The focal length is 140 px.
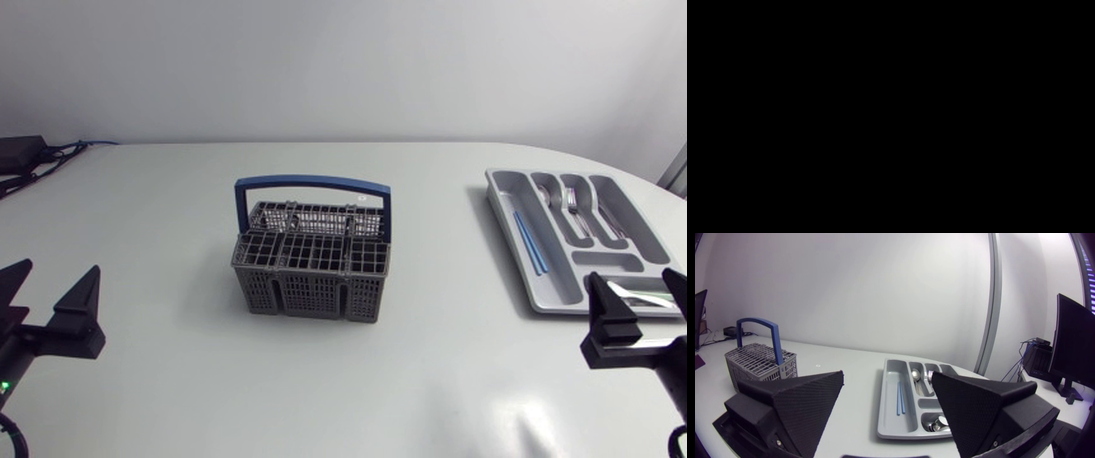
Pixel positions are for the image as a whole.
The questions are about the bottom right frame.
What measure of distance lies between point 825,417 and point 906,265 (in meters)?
0.80

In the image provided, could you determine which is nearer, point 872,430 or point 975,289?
point 872,430

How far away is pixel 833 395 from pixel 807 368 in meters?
0.50

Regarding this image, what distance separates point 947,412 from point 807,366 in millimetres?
569

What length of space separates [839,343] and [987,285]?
104.4cm

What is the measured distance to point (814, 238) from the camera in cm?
63.0

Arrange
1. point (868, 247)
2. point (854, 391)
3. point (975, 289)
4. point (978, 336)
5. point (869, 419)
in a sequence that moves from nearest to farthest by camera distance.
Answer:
1. point (869, 419)
2. point (854, 391)
3. point (868, 247)
4. point (975, 289)
5. point (978, 336)

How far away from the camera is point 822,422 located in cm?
6.6

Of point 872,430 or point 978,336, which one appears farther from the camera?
point 978,336

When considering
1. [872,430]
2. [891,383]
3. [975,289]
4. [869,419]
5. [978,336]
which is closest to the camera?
[872,430]

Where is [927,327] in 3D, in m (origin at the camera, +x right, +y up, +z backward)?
(0.225, 0.063, -0.809)

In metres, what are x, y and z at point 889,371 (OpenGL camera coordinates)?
(0.002, -0.136, -0.564)

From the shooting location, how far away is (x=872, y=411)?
33.1 cm

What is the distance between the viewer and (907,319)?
0.79 meters

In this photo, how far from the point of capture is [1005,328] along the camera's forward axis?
2.716ft

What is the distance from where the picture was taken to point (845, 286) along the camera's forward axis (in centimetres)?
72.6

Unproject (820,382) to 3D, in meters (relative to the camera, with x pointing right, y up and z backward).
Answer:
(-0.037, -0.024, -0.068)

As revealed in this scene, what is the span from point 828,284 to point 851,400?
643 mm

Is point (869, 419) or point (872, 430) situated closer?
point (872, 430)

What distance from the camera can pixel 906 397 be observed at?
0.40 meters

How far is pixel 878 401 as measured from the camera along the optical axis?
1.234 feet

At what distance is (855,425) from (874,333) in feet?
1.88

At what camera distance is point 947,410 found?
0.07 m
